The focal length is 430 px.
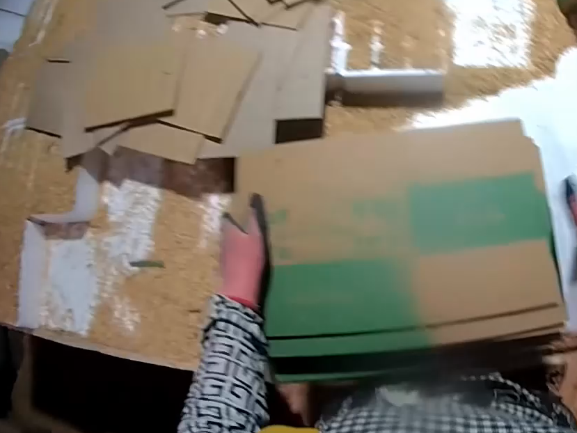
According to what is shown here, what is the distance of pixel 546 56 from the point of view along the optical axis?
645mm

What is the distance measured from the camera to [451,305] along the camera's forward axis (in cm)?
51.6

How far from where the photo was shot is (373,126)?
2.402 feet

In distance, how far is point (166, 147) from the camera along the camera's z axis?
0.734m

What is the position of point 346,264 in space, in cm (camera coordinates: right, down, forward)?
(7.5, 6.3, 55.8)

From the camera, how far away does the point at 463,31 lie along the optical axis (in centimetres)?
72.0

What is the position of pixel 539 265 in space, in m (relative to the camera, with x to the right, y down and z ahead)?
(0.323, 0.073, 0.489)

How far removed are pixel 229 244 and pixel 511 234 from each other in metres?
0.377

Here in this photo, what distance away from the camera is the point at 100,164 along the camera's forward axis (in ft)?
2.879

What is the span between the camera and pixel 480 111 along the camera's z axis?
0.672 meters

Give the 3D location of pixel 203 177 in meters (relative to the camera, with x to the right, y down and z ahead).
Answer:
(-0.162, -0.068, 0.793)

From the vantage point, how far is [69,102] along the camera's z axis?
2.743 feet

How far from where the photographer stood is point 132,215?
0.840 metres
